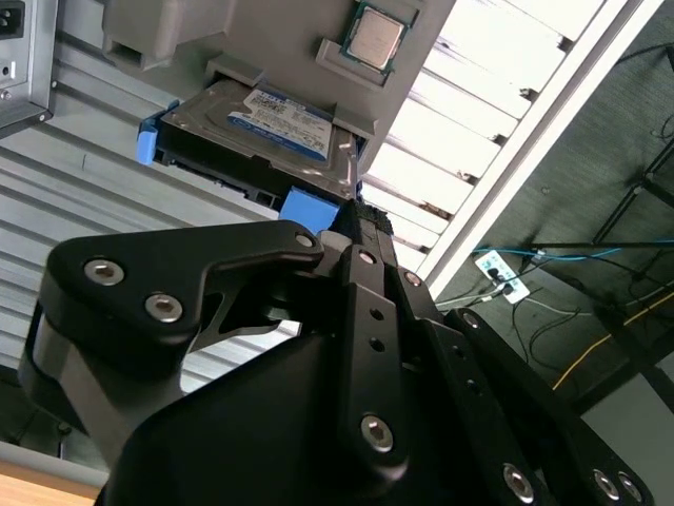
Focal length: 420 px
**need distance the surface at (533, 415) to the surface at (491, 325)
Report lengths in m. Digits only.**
1.537

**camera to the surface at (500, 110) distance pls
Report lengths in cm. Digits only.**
33.6

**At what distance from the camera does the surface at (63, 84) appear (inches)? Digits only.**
13.2

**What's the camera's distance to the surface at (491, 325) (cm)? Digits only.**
151.9

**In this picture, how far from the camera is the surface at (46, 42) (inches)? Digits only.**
12.2

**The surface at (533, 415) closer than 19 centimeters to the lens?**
yes

